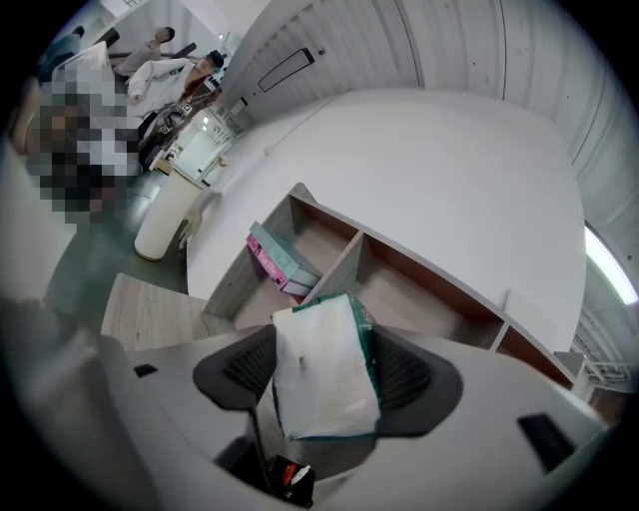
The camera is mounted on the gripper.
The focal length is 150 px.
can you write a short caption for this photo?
a gripper holds a white and green packet near a divided wooden shelf.
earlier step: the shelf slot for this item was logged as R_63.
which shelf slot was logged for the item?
slot R_63
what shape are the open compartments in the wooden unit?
they're roughly rectangular, like open boxes.
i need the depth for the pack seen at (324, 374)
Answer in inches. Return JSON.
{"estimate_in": 3}
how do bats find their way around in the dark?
most bats use echolocation, making high-pitched sounds and listening for the echoes.
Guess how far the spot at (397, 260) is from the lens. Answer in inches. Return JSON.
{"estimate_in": 12}
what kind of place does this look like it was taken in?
it looks like an indoor workspace with white walls and a few people in the background.
